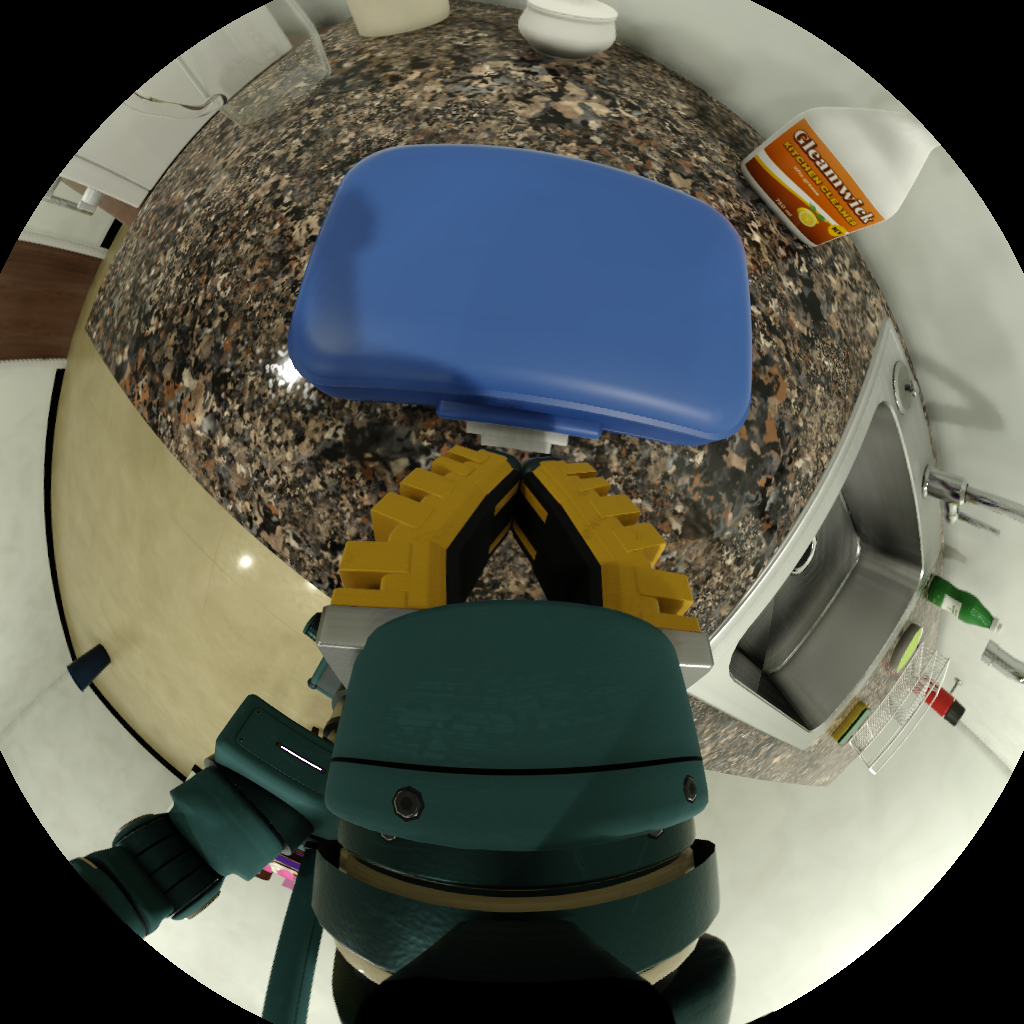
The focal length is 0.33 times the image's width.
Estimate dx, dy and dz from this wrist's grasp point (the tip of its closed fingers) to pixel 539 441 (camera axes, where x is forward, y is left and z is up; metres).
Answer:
(0.026, -0.010, 0.028)

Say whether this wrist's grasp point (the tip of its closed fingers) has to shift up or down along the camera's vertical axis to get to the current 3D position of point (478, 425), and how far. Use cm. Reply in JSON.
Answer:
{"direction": "up", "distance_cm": 3.4}

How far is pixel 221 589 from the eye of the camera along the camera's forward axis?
1177 mm

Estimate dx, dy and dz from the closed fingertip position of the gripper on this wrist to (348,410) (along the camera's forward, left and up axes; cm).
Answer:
(7.1, 10.3, 6.1)

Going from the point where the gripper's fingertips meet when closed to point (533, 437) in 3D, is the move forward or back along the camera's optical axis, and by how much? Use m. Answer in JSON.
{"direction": "forward", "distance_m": 0.025}

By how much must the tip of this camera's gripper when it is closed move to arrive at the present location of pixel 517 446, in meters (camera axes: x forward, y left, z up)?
(0.025, -0.001, 0.026)

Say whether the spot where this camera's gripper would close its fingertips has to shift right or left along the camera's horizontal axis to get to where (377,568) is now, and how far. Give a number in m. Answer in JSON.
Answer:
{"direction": "left", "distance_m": 0.029}

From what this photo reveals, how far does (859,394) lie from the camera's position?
199 millimetres

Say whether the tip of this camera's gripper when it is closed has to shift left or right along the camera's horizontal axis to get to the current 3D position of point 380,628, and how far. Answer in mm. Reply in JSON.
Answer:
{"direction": "left", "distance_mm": 23}

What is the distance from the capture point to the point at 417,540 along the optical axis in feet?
0.248

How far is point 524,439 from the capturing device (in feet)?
0.470

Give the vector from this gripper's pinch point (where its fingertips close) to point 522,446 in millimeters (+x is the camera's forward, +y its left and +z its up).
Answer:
(26, -3, 26)

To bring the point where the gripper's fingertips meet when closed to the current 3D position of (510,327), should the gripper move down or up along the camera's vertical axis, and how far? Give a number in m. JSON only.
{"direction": "up", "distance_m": 0.063}

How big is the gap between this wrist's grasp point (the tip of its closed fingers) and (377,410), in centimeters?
12.6

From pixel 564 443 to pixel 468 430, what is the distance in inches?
1.64

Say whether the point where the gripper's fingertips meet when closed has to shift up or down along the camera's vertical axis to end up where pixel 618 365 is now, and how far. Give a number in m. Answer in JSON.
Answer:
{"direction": "up", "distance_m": 0.051}

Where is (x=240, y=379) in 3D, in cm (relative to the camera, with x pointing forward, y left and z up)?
(17.6, 19.4, 9.5)

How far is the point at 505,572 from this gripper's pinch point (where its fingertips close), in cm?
11.2
